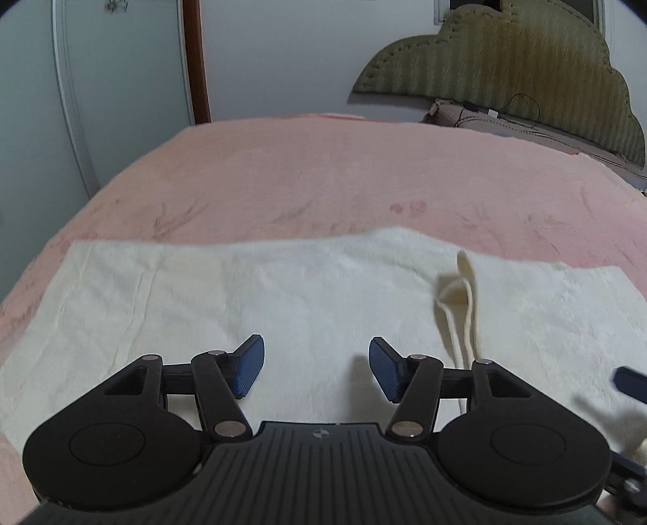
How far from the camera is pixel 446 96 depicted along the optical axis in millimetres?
1216

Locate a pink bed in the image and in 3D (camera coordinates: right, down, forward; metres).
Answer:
(324, 174), at (0.008, -0.132, 0.400)

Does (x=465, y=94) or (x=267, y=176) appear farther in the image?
(x=465, y=94)

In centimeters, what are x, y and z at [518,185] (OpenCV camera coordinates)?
(33.3, -14.2, 40.9)

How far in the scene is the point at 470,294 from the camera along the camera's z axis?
19.6 centimetres

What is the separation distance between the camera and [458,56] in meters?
1.069

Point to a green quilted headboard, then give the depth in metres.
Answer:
(506,77), 1.081 metres

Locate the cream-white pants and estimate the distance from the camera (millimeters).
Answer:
[251, 299], 209 millimeters

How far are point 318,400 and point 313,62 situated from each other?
1.519 m

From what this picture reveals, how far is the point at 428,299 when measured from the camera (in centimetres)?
21.6

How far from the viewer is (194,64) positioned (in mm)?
1189

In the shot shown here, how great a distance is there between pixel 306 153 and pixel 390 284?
0.309 metres

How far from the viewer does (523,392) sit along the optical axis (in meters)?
0.069

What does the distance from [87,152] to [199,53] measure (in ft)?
2.984

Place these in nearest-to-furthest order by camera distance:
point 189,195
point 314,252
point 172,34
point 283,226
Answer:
point 314,252 → point 283,226 → point 189,195 → point 172,34

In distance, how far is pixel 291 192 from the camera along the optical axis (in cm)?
36.0

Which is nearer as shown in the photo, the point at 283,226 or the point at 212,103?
the point at 283,226

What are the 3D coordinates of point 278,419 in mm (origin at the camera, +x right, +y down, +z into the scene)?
(-21, 79, 145)

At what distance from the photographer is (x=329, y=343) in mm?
186

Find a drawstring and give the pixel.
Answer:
(465, 319)

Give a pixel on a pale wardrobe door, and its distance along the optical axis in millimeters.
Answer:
(101, 81), 643 millimeters

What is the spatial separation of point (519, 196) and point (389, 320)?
34.3cm
